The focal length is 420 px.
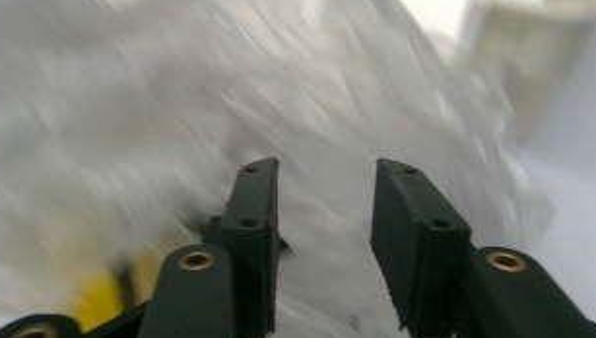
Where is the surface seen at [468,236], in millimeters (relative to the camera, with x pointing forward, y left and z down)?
(74, -30, 12)

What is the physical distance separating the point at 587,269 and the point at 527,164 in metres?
0.052

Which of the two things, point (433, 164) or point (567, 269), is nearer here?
point (567, 269)

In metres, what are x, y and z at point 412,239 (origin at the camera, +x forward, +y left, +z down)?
(0.079, -0.021, 0.013)

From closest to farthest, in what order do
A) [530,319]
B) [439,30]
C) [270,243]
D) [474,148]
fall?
1. [530,319]
2. [270,243]
3. [474,148]
4. [439,30]

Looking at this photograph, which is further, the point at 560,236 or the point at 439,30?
the point at 439,30

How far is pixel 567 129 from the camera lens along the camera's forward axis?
0.201m

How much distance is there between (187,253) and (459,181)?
14.3cm

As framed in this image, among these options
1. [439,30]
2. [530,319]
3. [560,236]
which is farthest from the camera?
[439,30]

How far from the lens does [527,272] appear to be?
0.067 metres

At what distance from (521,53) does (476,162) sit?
56mm

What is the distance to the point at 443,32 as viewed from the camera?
0.852 feet

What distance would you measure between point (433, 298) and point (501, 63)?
0.110 m

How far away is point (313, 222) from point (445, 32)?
158mm

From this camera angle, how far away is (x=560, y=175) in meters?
0.184

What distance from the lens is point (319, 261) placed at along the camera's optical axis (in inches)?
6.51

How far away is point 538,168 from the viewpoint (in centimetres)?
18.8

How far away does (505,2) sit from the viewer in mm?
133

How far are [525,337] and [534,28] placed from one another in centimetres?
11.4

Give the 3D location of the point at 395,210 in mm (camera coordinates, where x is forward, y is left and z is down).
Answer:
(91, -21, 9)

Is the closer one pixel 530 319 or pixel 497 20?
pixel 530 319

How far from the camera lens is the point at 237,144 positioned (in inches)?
7.45

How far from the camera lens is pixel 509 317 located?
0.057 metres
